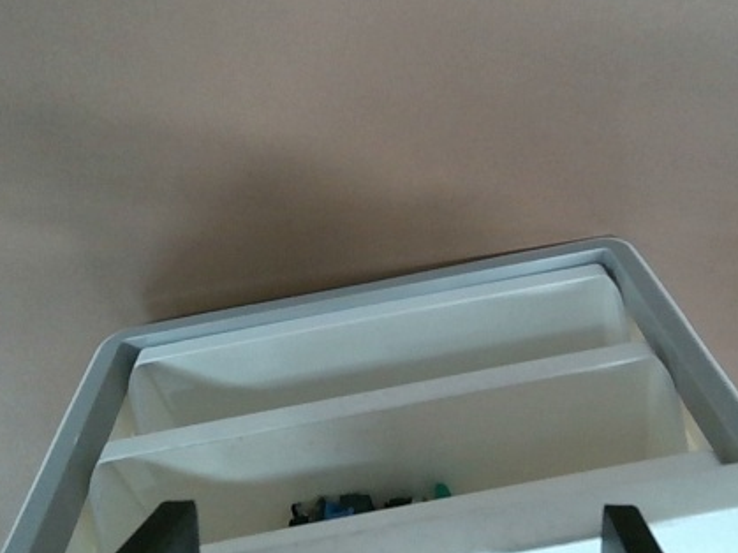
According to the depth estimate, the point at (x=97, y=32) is 30.9 cm from the camera.
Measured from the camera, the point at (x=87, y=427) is 32.1 cm away.
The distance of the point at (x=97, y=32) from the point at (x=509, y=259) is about 22.0 cm.
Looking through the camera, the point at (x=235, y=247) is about 36.6 cm away.
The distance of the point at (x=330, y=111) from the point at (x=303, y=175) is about 3.5 cm.
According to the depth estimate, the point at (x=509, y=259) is 35.8 cm from the camera.
